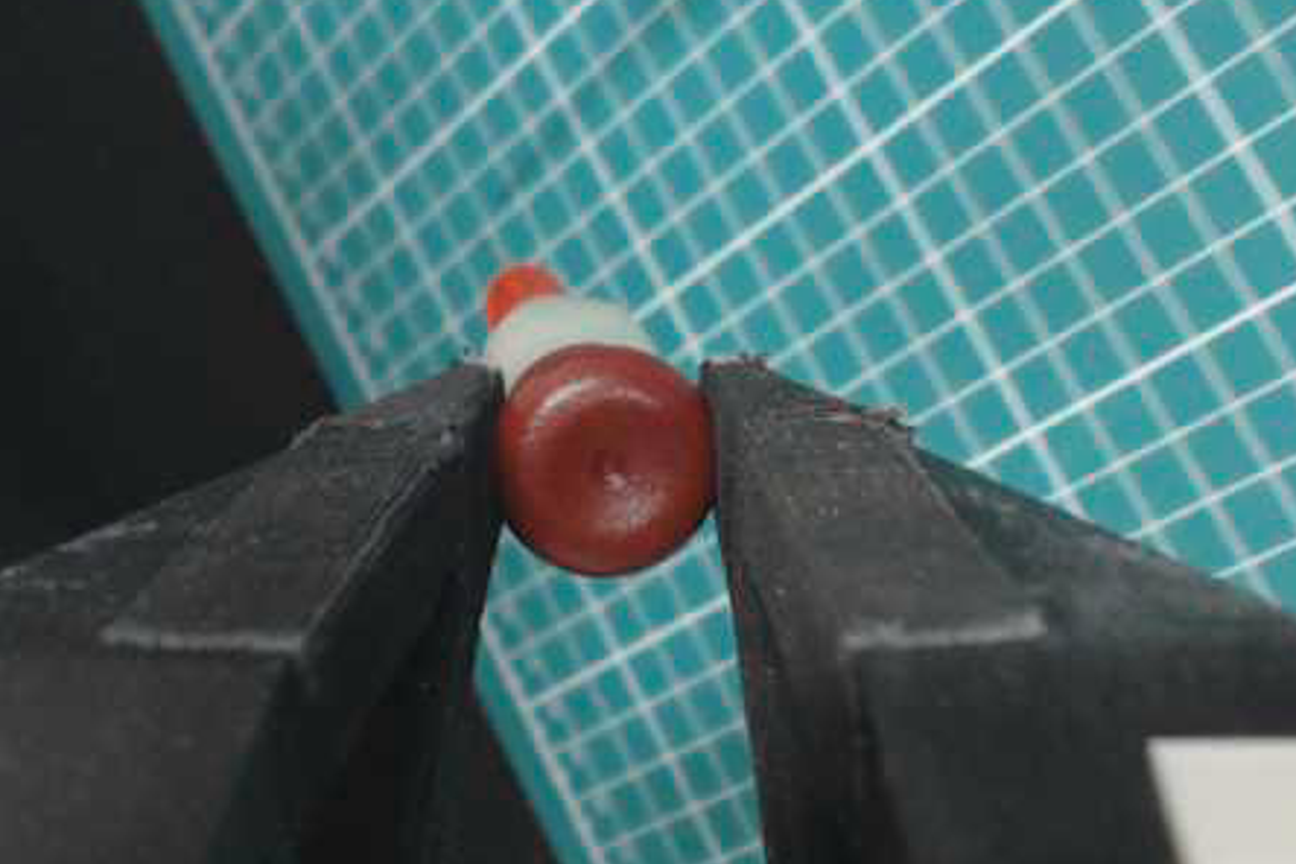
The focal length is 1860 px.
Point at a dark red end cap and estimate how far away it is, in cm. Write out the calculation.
Location: (605, 433)
Endpoints: (607, 345), (607, 573)
Size in the image = 573 - 345 = 228 px
Actual size: about 1.8 cm
Distance = focal length * actual size / size in the image = 1860 * 1.8 / 228 = 14.7 cm
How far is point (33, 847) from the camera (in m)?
0.07
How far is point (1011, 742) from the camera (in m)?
0.07
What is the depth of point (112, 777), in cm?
7.1
